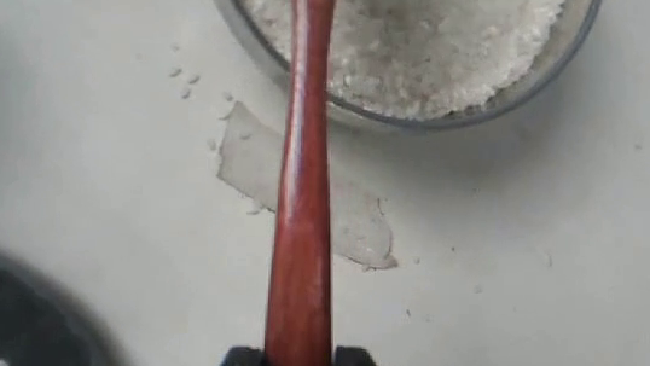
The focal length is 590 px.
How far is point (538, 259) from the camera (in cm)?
27.0
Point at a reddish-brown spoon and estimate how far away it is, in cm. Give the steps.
Pixel: (297, 340)
Opposite edges: (275, 229), (328, 231)
Apparent size = sqrt((328 - 275)^2 + (231 - 229)^2) = 53 px
Physical size: about 1.0 cm
Distance = focal length * physical size / apparent size = 590 * 1.0 / 53 = 11.1 cm
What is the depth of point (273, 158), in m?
0.234
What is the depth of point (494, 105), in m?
0.193
